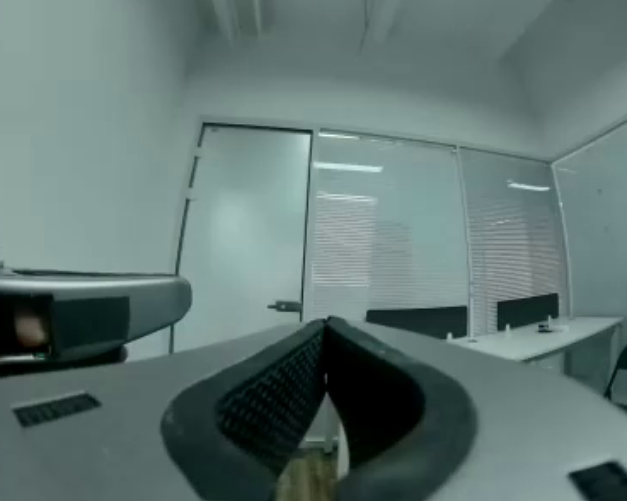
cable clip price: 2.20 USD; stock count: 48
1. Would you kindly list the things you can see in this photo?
I can see gripper fingers, a door with a handle, glass panels with blinds, desks with dark dividers, and part of a chair.
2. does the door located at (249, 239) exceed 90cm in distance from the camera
yes
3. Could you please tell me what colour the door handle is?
Dark grey or black
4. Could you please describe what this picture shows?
It shows a wide-angle view past a gripper's dark fingers into an office-like room with pale walls, a door, glass partitions and a white desk.
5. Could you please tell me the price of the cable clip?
The cable clip is priced at 2.20 USD.
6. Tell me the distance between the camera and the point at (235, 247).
From the viewpoint of this photo, the point at (235, 247) is 179cm away.
